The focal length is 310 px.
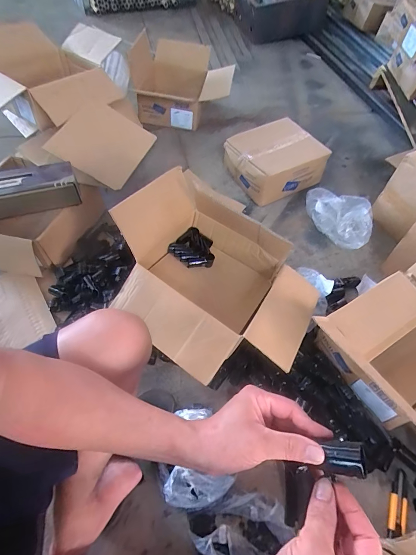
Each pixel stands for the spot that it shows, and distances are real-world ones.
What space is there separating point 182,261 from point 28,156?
30.34 inches

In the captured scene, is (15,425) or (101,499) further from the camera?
(101,499)

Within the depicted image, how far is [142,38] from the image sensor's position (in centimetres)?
146.7

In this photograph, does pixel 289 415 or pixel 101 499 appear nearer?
pixel 289 415

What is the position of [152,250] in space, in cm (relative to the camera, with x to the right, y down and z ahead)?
(-15.2, -7.5, 83.7)

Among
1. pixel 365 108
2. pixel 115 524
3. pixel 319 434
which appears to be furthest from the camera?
pixel 365 108

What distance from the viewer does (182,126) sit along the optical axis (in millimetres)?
1508

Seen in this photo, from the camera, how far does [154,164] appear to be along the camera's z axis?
139.6 centimetres

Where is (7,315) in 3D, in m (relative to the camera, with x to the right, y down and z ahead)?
(-0.592, 0.113, 0.908)

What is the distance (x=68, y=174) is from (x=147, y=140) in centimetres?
32.1

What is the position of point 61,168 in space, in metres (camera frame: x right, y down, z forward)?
(-0.465, -0.347, 0.975)

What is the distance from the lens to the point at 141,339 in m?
0.432

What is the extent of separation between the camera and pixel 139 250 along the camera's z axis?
0.809 metres

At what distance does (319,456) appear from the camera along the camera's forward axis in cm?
30.6

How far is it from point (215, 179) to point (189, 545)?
116.1 cm

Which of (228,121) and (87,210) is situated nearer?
(87,210)

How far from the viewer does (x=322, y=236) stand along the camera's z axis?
3.605ft

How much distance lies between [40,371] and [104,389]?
77 millimetres

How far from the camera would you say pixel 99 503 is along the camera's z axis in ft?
1.835

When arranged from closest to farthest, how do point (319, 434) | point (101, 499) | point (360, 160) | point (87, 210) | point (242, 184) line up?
point (319, 434) < point (101, 499) < point (87, 210) < point (242, 184) < point (360, 160)

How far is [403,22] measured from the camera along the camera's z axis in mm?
1493

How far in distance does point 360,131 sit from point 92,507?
6.396 feet

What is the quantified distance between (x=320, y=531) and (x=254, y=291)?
23.90 inches
